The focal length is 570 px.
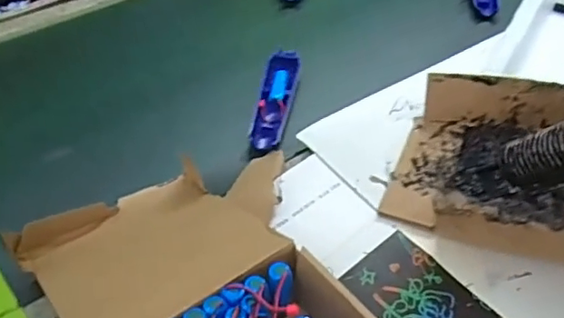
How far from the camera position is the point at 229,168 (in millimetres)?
601

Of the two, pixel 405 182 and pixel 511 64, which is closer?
pixel 405 182

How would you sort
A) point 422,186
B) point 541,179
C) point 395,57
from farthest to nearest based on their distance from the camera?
point 395,57, point 422,186, point 541,179

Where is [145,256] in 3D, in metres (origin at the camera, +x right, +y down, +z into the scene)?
(-0.109, 0.078, 0.452)

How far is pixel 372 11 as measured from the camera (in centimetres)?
75.6

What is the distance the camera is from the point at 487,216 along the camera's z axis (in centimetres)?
42.2

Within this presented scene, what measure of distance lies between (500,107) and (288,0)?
1.131 feet

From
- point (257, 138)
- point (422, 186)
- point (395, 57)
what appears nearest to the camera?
point (422, 186)

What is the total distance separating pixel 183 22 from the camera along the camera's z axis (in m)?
0.72

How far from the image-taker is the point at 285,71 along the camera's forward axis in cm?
63.4

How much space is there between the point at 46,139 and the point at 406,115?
36.0 centimetres

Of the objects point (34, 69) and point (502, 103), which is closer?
point (502, 103)

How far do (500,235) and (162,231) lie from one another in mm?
266

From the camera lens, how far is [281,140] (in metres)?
0.57

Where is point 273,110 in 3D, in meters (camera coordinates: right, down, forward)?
(-0.009, -0.051, 0.599)

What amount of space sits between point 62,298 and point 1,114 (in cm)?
23.9

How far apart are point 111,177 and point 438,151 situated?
1.045 ft

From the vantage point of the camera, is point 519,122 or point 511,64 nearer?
point 519,122

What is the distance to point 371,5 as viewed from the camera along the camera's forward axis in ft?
2.50

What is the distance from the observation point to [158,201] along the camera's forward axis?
504 mm

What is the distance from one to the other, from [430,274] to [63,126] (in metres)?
0.39

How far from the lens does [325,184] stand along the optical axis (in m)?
0.52

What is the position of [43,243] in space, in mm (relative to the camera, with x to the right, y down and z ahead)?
(-191, 67, 456)
